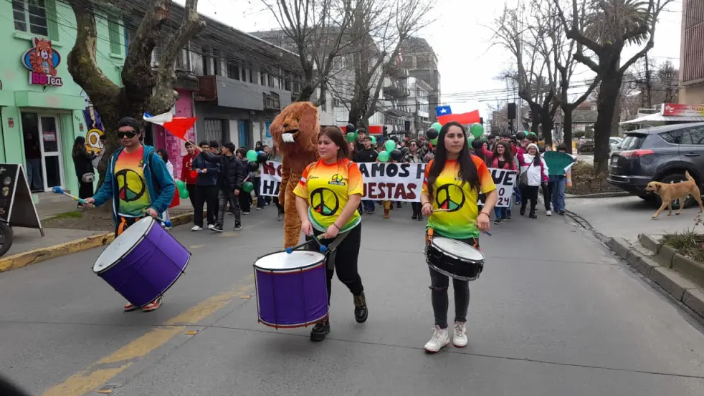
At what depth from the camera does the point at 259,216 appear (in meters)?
11.9

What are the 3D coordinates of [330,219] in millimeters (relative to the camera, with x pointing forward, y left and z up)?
(4120, 158, -160)

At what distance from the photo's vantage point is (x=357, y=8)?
62.1ft

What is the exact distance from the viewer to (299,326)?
3816 millimetres

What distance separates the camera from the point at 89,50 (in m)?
10.3

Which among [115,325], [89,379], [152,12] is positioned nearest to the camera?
[89,379]

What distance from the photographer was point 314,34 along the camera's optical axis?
66.4ft

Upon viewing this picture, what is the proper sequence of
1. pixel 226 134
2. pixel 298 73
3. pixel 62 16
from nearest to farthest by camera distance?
pixel 62 16, pixel 226 134, pixel 298 73

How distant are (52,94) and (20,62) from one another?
1019mm

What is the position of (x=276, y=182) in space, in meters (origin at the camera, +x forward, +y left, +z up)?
(11.72, 1.60, 0.33)

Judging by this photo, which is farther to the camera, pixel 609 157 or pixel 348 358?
pixel 609 157

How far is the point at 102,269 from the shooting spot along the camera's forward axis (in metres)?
4.25

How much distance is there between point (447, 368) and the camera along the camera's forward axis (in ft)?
12.0

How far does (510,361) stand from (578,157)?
37166 mm

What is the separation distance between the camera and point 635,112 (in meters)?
67.0

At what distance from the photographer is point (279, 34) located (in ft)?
106

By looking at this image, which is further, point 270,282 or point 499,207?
point 499,207

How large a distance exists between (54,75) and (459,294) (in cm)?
1337

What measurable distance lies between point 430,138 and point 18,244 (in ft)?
25.7

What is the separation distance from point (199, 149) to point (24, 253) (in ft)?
9.21

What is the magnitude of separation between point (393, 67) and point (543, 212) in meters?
19.7

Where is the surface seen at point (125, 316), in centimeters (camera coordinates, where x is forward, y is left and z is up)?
(485, 199, -104)

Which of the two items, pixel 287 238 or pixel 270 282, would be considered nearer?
pixel 270 282
